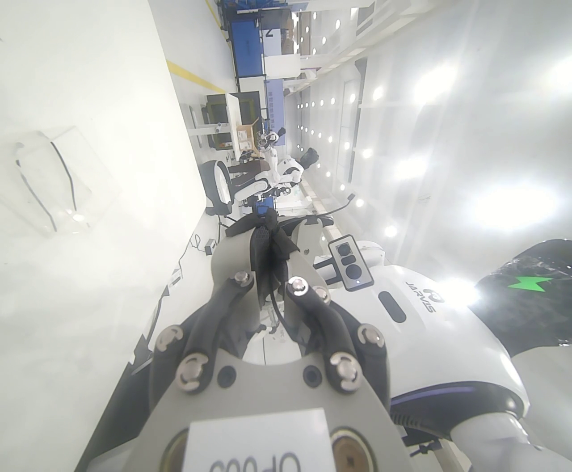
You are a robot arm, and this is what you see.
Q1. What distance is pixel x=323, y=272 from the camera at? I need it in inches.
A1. It's roughly 10.8 in from the lens.

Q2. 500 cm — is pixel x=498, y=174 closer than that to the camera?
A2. yes

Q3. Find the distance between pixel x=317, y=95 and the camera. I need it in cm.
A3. Depth: 632.3 cm.

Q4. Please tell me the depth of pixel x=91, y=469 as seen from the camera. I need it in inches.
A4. Looks like 19.1 in.

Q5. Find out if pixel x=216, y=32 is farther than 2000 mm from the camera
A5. yes

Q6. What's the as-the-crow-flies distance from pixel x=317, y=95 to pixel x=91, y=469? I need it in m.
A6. Looks like 7.877 m.

